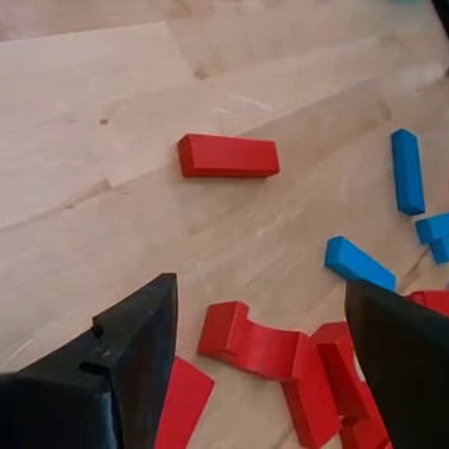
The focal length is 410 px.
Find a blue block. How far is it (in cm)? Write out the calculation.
Position in the image: (403, 137)
Edge pixels: (402, 129), (412, 215)
Span in pixels = √((412 - 402)² + (215 - 129)²) = 87 px
Actual span ≈ 9.5 cm
Distance = focal length × actual span / span in pixels = 410 × 9.5 / 87 = 44.8 cm
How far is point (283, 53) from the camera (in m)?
0.363
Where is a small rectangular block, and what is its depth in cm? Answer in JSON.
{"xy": [439, 226], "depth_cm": 43.3}
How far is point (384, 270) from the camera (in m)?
0.353
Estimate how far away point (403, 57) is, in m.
0.518
